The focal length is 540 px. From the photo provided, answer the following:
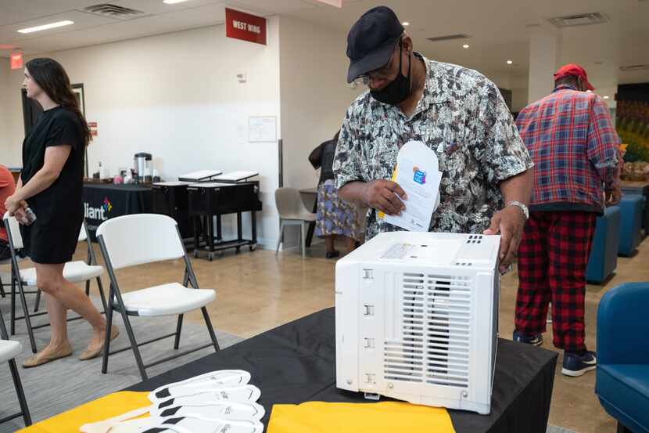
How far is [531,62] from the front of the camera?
7266 millimetres

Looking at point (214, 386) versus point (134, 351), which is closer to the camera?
point (214, 386)

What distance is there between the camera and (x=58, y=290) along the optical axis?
288 cm

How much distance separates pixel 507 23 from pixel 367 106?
6.14 meters

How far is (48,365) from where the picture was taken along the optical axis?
9.84 feet

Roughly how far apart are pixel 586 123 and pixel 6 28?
7116 millimetres

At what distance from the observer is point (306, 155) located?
6.71 metres

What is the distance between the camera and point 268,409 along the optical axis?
1.02 metres

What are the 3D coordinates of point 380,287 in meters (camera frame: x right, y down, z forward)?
(0.10, 0.13, 0.97)

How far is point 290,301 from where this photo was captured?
14.1 ft

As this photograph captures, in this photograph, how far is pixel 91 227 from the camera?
22.6 feet

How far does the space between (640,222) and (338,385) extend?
6547 millimetres

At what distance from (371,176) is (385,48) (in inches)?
15.1

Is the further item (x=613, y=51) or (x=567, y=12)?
(x=613, y=51)

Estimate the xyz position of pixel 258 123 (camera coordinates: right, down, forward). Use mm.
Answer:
(-786, -1107, 6363)

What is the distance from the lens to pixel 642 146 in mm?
14555

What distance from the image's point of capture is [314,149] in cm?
644

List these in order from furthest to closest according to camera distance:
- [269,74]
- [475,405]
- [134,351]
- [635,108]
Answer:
1. [635,108]
2. [269,74]
3. [134,351]
4. [475,405]

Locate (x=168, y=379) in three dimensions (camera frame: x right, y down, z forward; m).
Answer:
(-0.33, 0.35, 1.14)

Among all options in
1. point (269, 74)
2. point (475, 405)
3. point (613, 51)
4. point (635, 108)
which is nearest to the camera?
point (475, 405)

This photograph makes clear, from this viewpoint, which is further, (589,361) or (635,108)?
(635,108)

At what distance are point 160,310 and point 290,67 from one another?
4.40 metres

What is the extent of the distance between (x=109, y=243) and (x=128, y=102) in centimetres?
549
